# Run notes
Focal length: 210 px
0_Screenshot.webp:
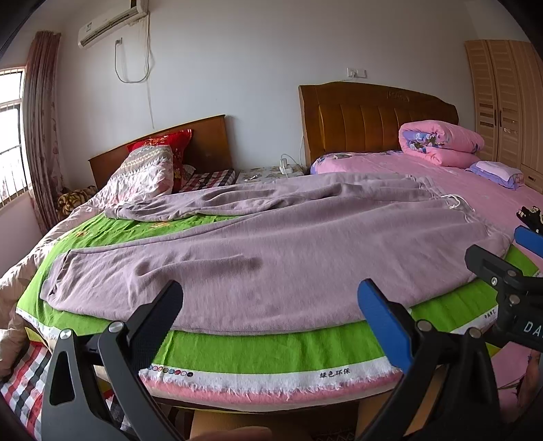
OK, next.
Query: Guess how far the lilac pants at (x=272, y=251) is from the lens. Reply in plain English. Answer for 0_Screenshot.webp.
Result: 30.7 centimeters from the camera.
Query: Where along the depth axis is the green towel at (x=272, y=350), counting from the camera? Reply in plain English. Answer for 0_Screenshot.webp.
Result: It's 18.4 centimeters away.
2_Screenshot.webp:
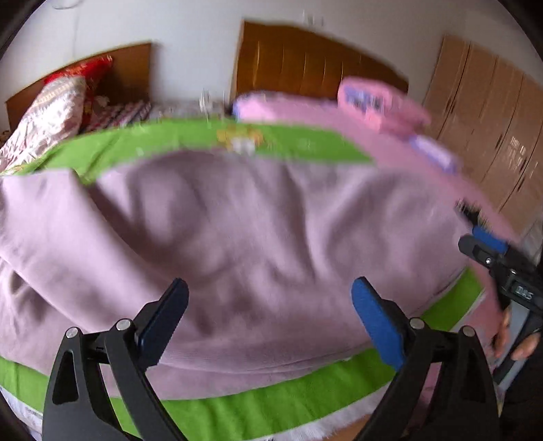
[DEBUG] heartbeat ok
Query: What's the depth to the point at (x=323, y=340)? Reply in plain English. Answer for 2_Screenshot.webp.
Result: Around 14.7 centimeters.
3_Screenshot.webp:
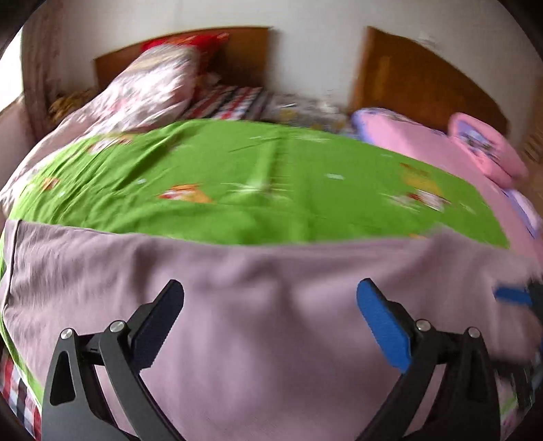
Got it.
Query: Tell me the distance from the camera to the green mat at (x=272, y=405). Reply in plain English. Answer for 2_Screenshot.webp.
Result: Approximately 11.4 centimeters.
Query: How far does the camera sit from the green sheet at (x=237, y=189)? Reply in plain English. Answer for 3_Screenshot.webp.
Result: It's roughly 25.6 centimeters from the lens.
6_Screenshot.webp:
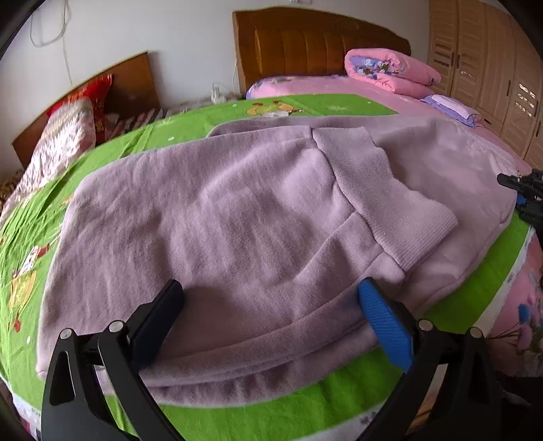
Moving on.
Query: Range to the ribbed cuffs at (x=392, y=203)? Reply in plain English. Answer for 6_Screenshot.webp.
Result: Somewhere near 14.9 centimeters.
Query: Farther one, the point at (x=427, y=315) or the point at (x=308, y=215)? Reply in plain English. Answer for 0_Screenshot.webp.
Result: The point at (x=308, y=215) lies farther out.
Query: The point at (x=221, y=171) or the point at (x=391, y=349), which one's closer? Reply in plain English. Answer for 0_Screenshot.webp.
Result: The closer one is the point at (x=391, y=349).
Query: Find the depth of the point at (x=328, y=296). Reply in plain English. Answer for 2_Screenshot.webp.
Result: Around 17.7 centimeters.
